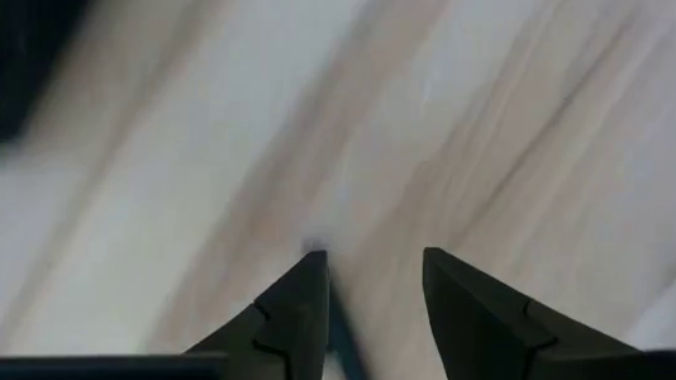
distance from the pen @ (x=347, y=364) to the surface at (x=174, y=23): 13.2 centimeters
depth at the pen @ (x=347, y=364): 14.8 centimeters
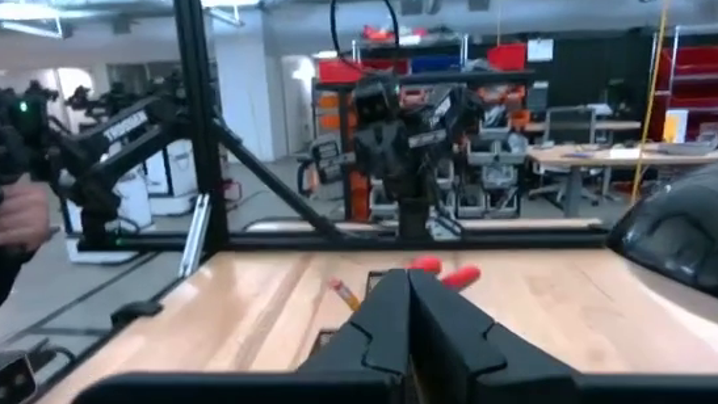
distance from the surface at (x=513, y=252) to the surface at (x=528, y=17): 417.1 centimeters
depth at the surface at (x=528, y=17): 416.1 centimeters
